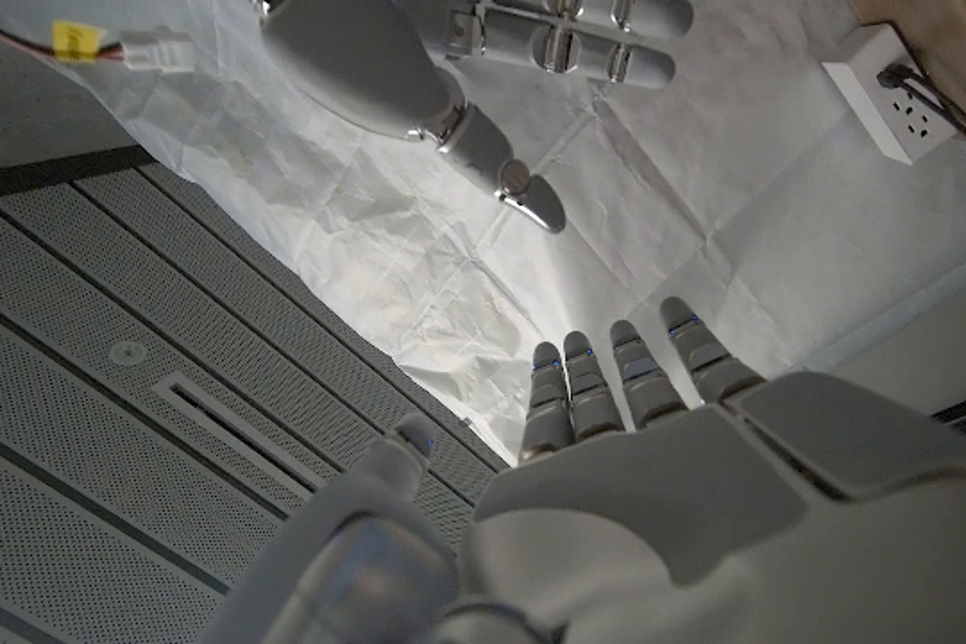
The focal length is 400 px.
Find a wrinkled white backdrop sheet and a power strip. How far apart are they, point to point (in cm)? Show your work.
Wrinkled white backdrop sheet: at (743, 208), depth ≈ 54.1 cm
Power strip: at (909, 131), depth ≈ 43.7 cm
Difference in the image plane ≈ 13.6 cm
Depth difference = 54.1 − 43.7 = 10.4 cm
Total distance = √(difference in the image plane² + depth difference²) = √(13.6² + 10.4²) = 17.1 cm
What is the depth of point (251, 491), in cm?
111.3
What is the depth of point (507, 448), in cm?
79.5
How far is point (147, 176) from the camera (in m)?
1.381
